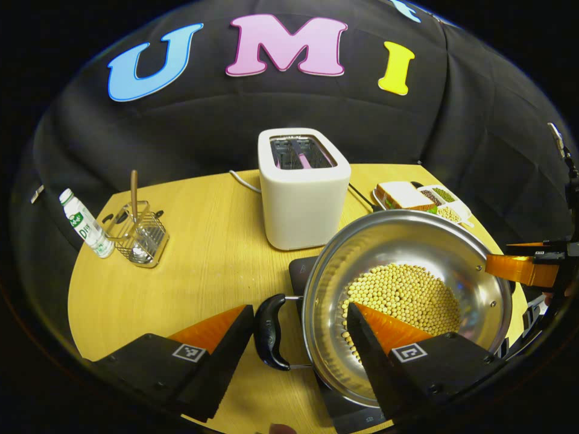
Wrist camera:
> What's the depth to the black induction cooktop @ (300, 270)?
about 241mm
> How much distance separates the camera from the white toaster @ (301, 187)?
about 231mm
> I want to know how far the steel pot @ (397, 246) is from the camera.
about 215mm
> How far are the white toaster @ (301, 187) and the point at (217, 328) from each other?
about 189mm
> What's the distance to the point at (247, 188) from the camera position?
about 489mm
> The point at (375, 239) — depth?
about 204mm
> how about the point at (201, 171), is it farther than 500mm from the camera
(Y/N)
Y
